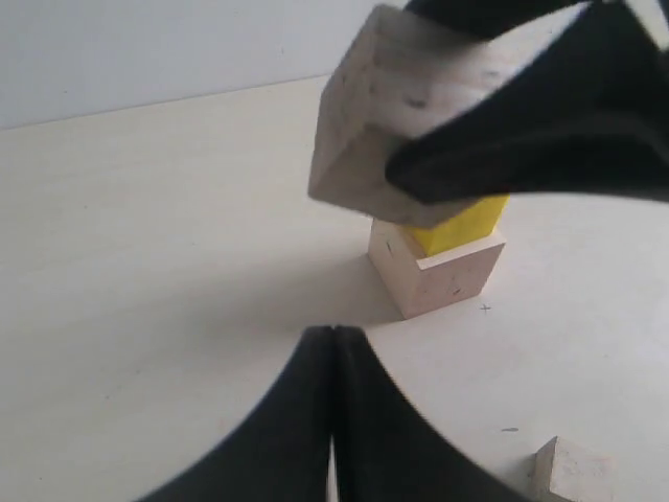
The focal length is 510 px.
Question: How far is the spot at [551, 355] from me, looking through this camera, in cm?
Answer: 43.8 cm.

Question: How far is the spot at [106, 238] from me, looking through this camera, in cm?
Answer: 49.3 cm.

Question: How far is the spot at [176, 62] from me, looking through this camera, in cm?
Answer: 59.7 cm.

